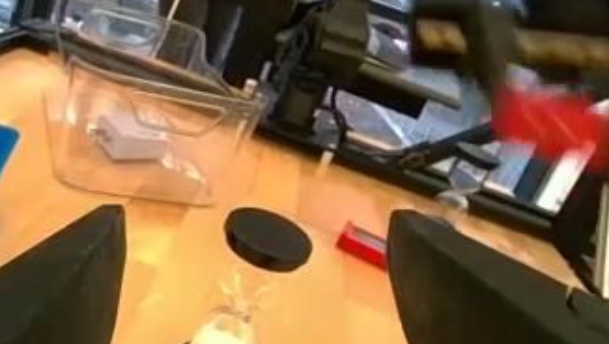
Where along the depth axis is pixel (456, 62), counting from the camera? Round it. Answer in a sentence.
The distance between the lens and pixel (456, 62) is 0.41 meters.
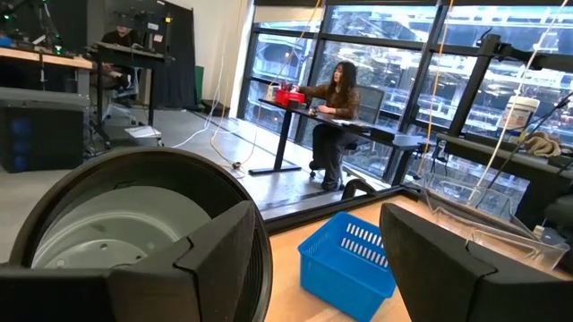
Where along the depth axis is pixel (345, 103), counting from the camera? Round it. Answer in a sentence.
The distance between the lens and pixel (345, 103) is 2.62 meters.
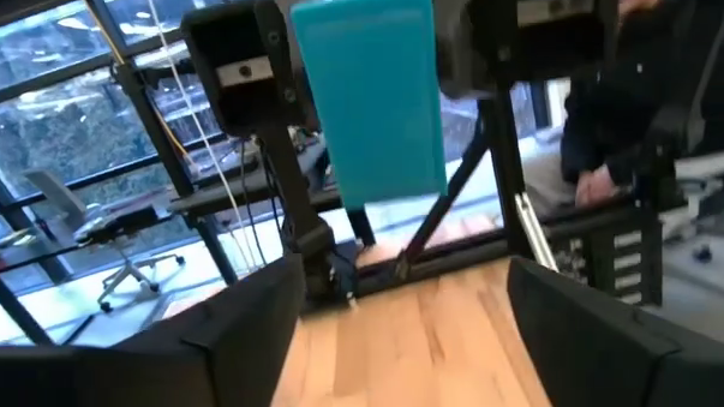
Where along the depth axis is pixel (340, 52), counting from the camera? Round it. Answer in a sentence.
The distance between the lens and pixel (340, 52) is 0.11 meters.
